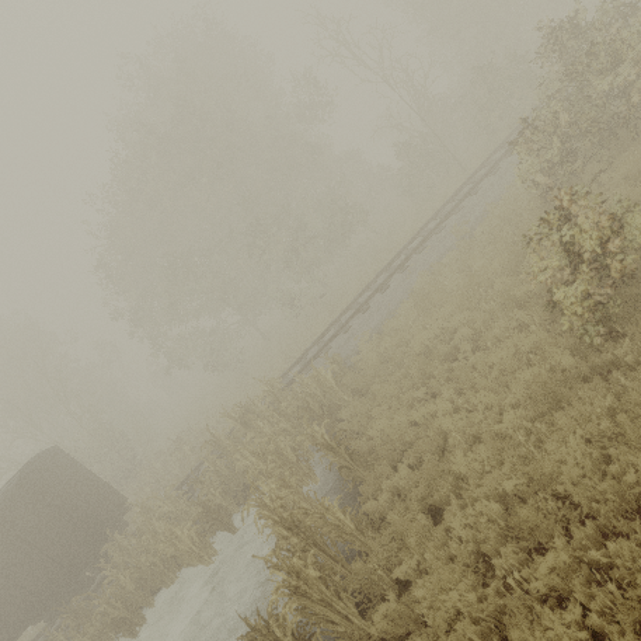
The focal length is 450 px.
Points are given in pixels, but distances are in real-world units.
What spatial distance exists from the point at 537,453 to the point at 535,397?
1.05m

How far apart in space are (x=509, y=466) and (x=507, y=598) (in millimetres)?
1818

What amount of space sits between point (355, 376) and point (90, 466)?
59.6 ft

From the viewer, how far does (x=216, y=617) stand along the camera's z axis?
10.5 meters

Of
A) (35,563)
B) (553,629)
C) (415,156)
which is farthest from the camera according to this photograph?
(415,156)

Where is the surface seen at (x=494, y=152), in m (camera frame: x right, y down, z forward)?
(7.36, -7.13, 18.91)

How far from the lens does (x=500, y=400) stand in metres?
7.75

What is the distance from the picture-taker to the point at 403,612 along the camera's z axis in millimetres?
6031

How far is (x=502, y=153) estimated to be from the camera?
17317mm

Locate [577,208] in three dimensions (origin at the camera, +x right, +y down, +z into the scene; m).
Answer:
(3.84, -1.68, 6.65)

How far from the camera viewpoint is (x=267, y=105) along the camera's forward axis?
28930mm

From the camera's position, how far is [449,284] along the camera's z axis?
1285 centimetres

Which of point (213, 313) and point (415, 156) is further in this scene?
point (213, 313)

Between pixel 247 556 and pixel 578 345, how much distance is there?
30.8ft

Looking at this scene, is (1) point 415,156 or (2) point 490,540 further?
(1) point 415,156

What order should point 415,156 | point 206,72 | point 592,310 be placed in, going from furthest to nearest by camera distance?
1. point 206,72
2. point 415,156
3. point 592,310

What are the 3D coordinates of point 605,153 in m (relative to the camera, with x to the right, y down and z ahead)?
(6.65, -3.90, 10.39)

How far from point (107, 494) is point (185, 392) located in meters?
30.1

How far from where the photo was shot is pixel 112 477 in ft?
83.1

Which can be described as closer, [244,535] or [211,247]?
[244,535]

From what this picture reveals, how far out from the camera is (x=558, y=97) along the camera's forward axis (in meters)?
13.5

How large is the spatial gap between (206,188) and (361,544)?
63.5 ft

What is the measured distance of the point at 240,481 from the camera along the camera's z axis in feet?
46.9
